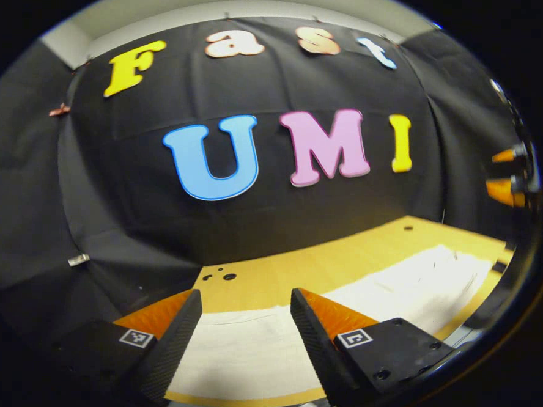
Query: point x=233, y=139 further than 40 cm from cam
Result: yep
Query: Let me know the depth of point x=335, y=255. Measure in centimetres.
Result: approx. 76.6 cm
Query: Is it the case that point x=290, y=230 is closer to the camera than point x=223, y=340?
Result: nope
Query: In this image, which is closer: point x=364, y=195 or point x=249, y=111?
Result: point x=249, y=111
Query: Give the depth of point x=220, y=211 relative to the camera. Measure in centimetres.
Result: approx. 70.9 cm
